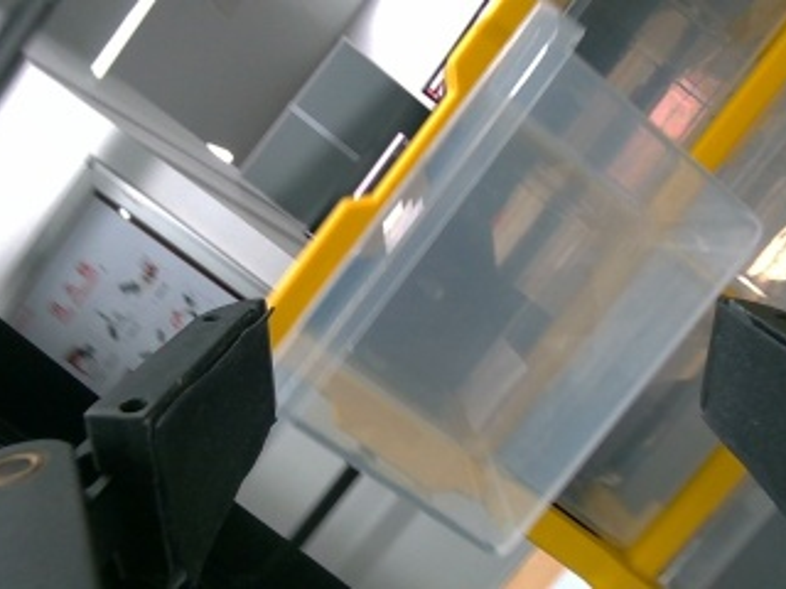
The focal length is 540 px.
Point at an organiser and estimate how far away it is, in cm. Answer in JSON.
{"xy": [553, 246], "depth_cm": 13.6}
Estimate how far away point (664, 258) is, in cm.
13.4
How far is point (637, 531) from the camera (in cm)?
23.6
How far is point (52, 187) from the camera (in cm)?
135.7
